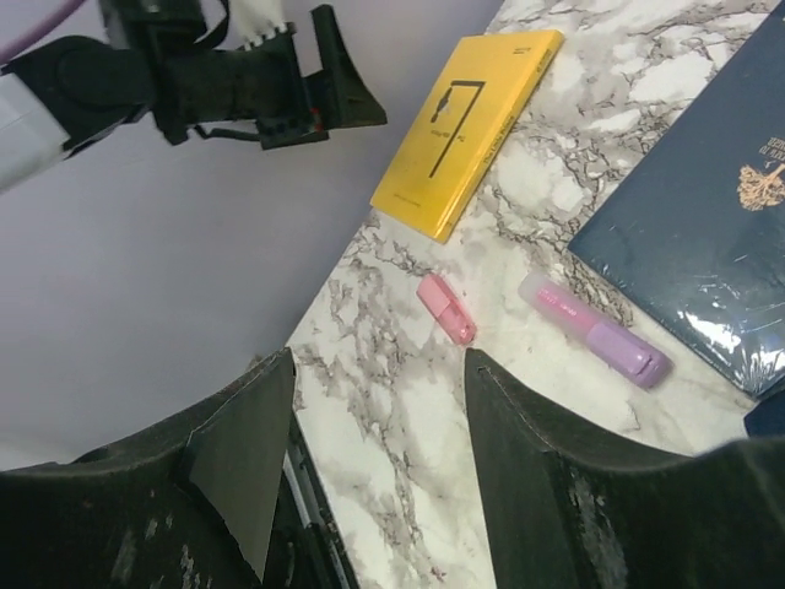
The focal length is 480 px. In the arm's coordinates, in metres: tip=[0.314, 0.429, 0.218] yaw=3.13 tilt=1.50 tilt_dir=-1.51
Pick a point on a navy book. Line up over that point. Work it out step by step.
Navy book: at (712, 233)
Where the gripper would land: (646, 472)
Gap right in the picture ≈ 0.080 m
Gap up in the picture ≈ 0.108 m
Picture right, in the arm's axes = (cos(yaw), sin(yaw)) = (cos(3.13), sin(3.13)) = (-1.000, 0.012)
Picture up, in the arm's axes = (-sin(yaw), cos(yaw)) = (-0.012, -1.000)
Move = gap right · picture right + gap up · picture up = 0.080 · (-1.000, 0.012) + 0.108 · (-0.012, -1.000) = (-0.081, -0.107) m
New position = tip + move = (0.314, 0.429) + (-0.081, -0.107) = (0.233, 0.322) m
Distance to move = √((-0.081)² + (-0.107)²) = 0.134 m
Lined up to begin with (within 0.02 m)? 0.134 ≥ 0.02, so no
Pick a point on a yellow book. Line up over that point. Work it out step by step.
Yellow book: at (472, 117)
Where the gripper would land: (646, 472)
Gap right in the picture ≈ -0.055 m
Gap up in the picture ≈ 0.345 m
Picture right, in the arm's axes = (cos(yaw), sin(yaw)) = (cos(3.13), sin(3.13)) = (-1.000, 0.012)
Picture up, in the arm's axes = (-sin(yaw), cos(yaw)) = (-0.012, -1.000)
Move = gap right · picture right + gap up · picture up = -0.055 · (-1.000, 0.012) + 0.345 · (-0.012, -1.000) = (0.051, -0.346) m
New position = tip + move = (0.314, 0.429) + (0.051, -0.346) = (0.365, 0.083) m
Distance to move = √(0.051² + (-0.346)²) = 0.350 m
Lined up to begin with (within 0.02 m)? 0.350 ≥ 0.02, so no
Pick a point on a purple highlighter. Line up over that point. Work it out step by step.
Purple highlighter: at (595, 329)
Where the gripper would land: (646, 472)
Gap right in the picture ≈ 0.002 m
Gap up in the picture ≈ 0.083 m
Picture right, in the arm's axes = (cos(yaw), sin(yaw)) = (cos(3.13), sin(3.13)) = (-1.000, 0.012)
Picture up, in the arm's axes = (-sin(yaw), cos(yaw)) = (-0.012, -1.000)
Move = gap right · picture right + gap up · picture up = 0.002 · (-1.000, 0.012) + 0.083 · (-0.012, -1.000) = (-0.003, -0.083) m
New position = tip + move = (0.314, 0.429) + (-0.003, -0.083) = (0.311, 0.346) m
Distance to move = √((-0.003)² + (-0.083)²) = 0.083 m
Lined up to begin with (within 0.02 m)? 0.083 ≥ 0.02, so no
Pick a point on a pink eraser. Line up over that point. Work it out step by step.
Pink eraser: at (447, 308)
Where the gripper would land: (646, 472)
Gap right in the picture ≈ -0.117 m
Gap up in the picture ≈ 0.156 m
Picture right, in the arm's axes = (cos(yaw), sin(yaw)) = (cos(3.13), sin(3.13)) = (-1.000, 0.012)
Picture up, in the arm's axes = (-sin(yaw), cos(yaw)) = (-0.012, -1.000)
Move = gap right · picture right + gap up · picture up = -0.117 · (-1.000, 0.012) + 0.156 · (-0.012, -1.000) = (0.115, -0.157) m
New position = tip + move = (0.314, 0.429) + (0.115, -0.157) = (0.429, 0.272) m
Distance to move = √(0.115² + (-0.157)²) = 0.195 m
Lined up to begin with (within 0.02 m)? 0.195 ≥ 0.02, so no
